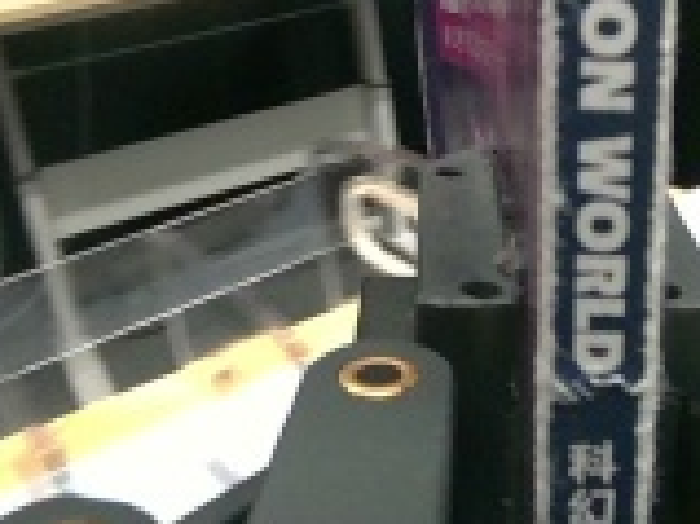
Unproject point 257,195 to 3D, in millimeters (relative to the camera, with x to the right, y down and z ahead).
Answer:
(-41, -30, 436)

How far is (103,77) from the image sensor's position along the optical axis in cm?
198.2

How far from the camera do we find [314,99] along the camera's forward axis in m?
2.128

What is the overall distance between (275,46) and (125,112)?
351 mm

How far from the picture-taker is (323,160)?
1.423 feet

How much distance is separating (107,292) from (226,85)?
1.739m

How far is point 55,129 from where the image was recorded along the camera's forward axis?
198.4 cm

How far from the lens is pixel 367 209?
16.70 inches

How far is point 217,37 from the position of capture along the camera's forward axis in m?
2.048

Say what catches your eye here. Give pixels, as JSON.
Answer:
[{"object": "blue spine strip", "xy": [605, 147]}]

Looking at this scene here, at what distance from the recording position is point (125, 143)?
2057mm

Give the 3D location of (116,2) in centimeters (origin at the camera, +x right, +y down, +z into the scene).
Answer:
(-35.4, -39.8, 146.7)

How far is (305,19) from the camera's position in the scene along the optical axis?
210.3cm

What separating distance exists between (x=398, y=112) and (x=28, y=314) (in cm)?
208.5
